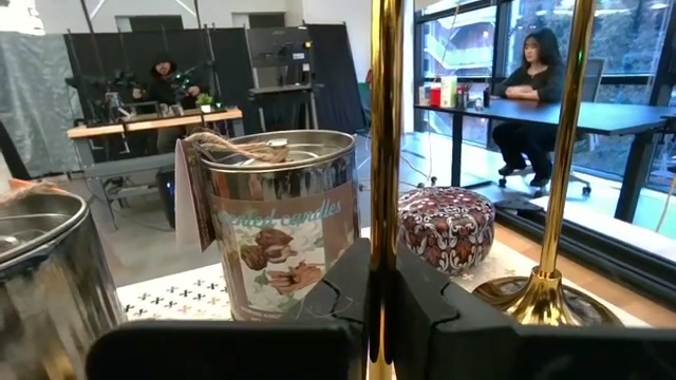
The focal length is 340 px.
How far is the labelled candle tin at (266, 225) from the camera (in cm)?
15.6
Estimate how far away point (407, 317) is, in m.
0.073
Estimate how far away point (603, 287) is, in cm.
42.1
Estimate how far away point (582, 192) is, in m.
2.655
